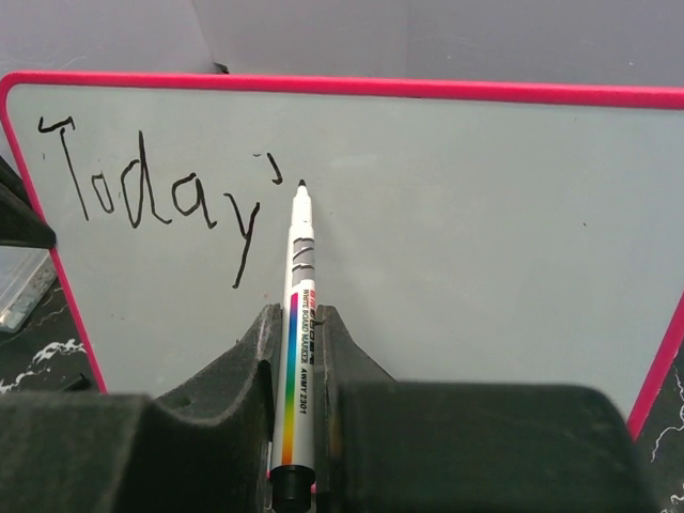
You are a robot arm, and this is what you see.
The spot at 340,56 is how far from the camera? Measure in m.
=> approximately 0.668 m
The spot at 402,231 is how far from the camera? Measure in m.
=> approximately 0.206 m
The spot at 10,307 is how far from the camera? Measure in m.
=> approximately 0.457 m
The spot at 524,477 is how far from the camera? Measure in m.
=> approximately 0.031 m
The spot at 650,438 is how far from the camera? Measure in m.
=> approximately 0.346 m
